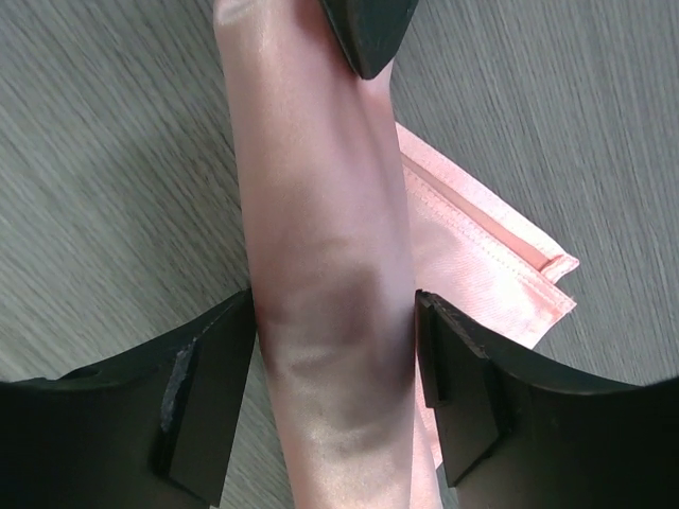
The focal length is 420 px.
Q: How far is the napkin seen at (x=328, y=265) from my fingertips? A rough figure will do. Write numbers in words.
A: Four centimetres.
